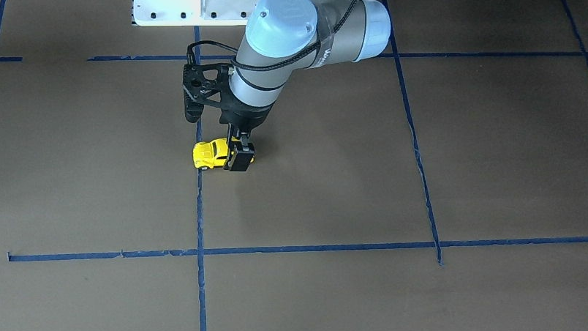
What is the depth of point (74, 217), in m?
0.849
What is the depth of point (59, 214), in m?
0.850
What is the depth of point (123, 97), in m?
0.955
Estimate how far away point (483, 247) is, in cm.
85.8
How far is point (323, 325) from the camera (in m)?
0.794
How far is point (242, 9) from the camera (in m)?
1.029
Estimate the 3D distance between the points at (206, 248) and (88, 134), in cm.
30.7
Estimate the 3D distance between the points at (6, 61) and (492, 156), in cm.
93.2
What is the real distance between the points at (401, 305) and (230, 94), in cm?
43.2
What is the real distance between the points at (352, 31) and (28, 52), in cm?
65.5
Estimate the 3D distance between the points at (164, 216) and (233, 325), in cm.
21.6
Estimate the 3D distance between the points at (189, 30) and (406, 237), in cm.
57.9
